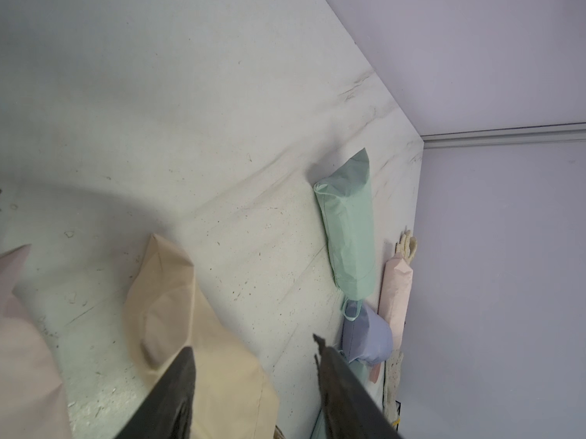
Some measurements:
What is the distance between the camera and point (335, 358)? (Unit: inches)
about 3.5 inches
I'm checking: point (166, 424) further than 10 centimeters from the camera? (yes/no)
no
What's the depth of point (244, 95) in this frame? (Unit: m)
about 0.201 meters
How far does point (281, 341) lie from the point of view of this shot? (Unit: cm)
about 27.9 centimeters
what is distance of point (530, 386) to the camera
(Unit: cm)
about 68.1 centimeters
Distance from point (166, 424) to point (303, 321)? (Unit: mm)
about 262 millimeters
